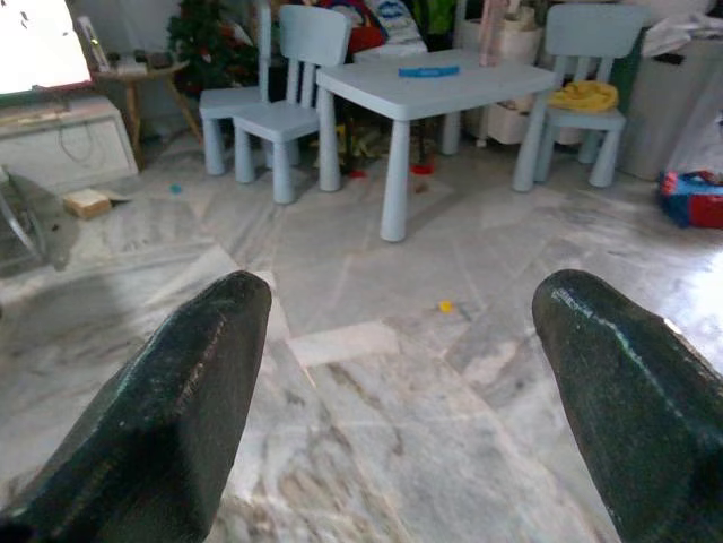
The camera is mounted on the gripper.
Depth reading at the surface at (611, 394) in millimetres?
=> Approx. 73 millimeters.
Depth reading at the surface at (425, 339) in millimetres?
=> Approx. 1187 millimeters.
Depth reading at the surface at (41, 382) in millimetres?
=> Approx. 1055 millimeters.
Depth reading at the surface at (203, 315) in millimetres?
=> Approx. 74 millimeters.
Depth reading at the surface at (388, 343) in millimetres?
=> Approx. 1177 millimeters.
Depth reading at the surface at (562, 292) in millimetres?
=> Approx. 91 millimeters.
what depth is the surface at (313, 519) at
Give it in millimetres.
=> Approx. 834 millimeters.
